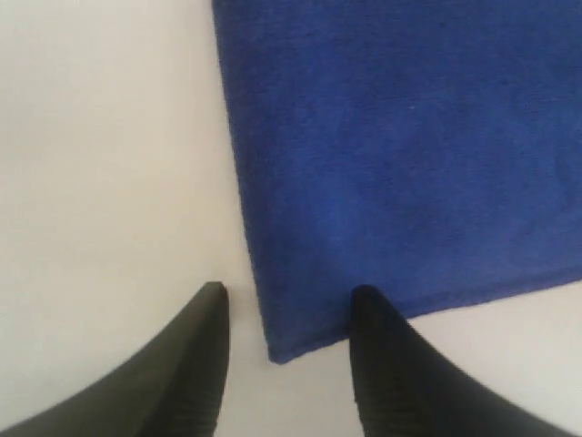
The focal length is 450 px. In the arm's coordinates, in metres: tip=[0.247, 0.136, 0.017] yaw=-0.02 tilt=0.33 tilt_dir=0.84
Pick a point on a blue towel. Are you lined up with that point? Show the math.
Blue towel: at (406, 131)
Where the gripper would land: (283, 311)
Error right in the picture ≈ 0.035 m
Error up in the picture ≈ 0.051 m
Picture right, in the arm's axes = (cos(yaw), sin(yaw)) = (cos(-0.02), sin(-0.02)) = (1.000, -0.020)
Picture up, in the arm's axes = (-sin(yaw), cos(yaw)) = (0.020, 1.000)
Move = error right × picture right + error up × picture up = 0.035 × (1.000, -0.020) + 0.051 × (0.020, 1.000) = (0.036, 0.050) m
New position = tip + move = (0.247, 0.136) + (0.036, 0.050) = (0.283, 0.186) m
Length of the move = √(0.036² + 0.050²) = 0.062 m
Lined up (within 0.02 m)? 0.062 ≥ 0.02, so no
